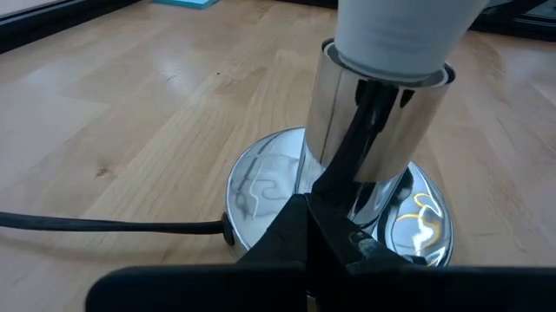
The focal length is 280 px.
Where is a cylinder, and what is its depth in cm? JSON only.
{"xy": [400, 103], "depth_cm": 7.9}
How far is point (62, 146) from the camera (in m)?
0.15
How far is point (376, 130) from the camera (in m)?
0.09
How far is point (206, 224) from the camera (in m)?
0.12
